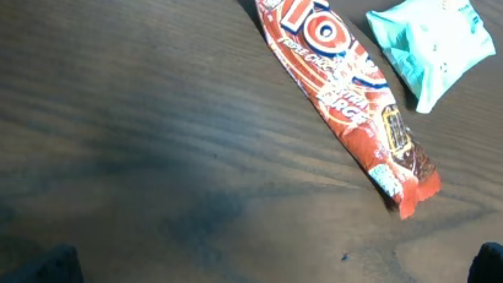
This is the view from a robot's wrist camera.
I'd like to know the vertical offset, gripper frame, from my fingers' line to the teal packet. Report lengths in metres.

0.005 metres up.

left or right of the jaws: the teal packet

Right.

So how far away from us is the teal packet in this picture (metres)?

~0.279 metres.

